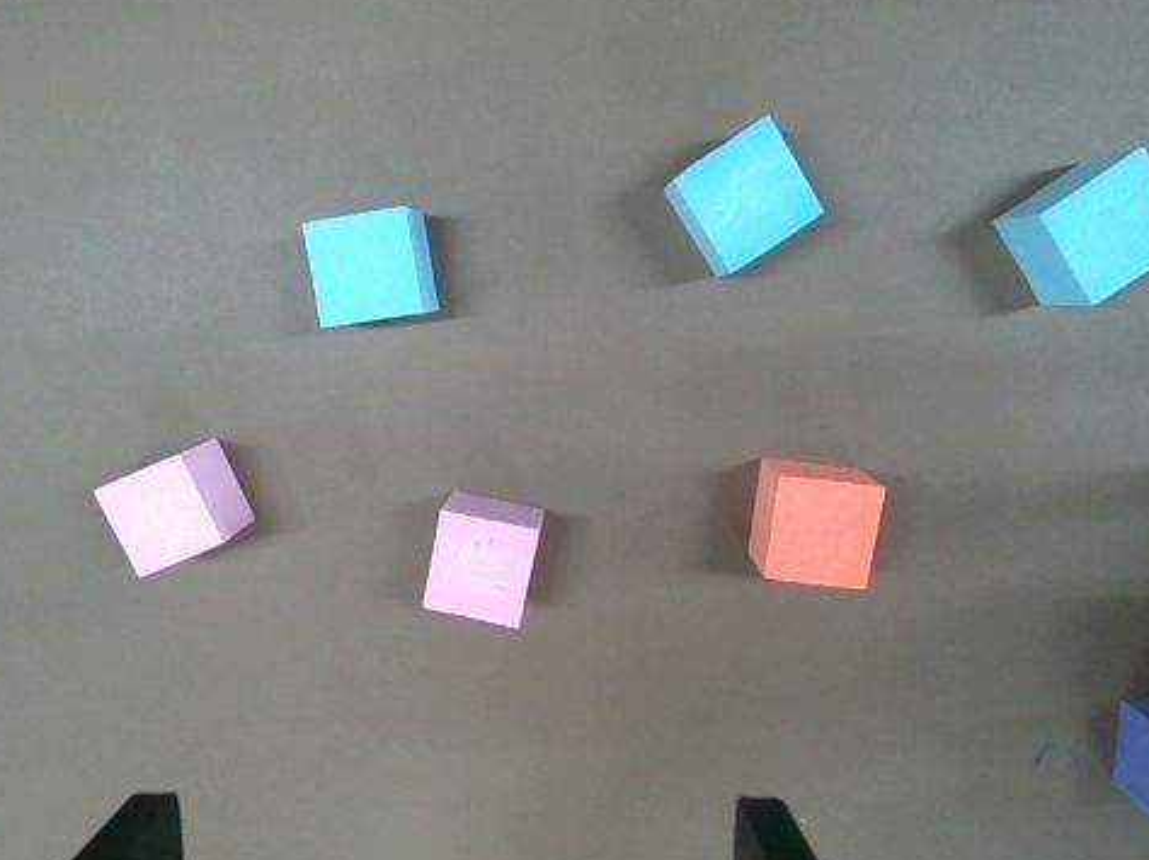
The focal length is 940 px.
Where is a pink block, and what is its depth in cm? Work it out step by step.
Position in the image: (183, 505)
Edges: (117, 535), (237, 482)
Size in the image = √((237 − 117)² + (535 − 482)²) = 131 px
Actual size ≈ 7.9 cm
Depth = focal length × actual size / size in the image = 940 × 7.9 / 131 = 56.7 cm
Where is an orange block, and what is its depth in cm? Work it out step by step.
Position in the image: (818, 512)
Edges: (808, 582), (824, 467)
Size in the image = √((824 − 808)² + (582 − 467)²) = 116 px
Actual size ≈ 6.8 cm
Depth = focal length × actual size / size in the image = 940 × 6.8 / 116 = 55.1 cm
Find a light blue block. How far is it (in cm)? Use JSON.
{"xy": [1109, 221], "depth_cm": 49.1}
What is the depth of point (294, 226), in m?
0.580
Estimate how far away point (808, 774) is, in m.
0.636
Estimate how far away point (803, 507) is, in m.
0.534
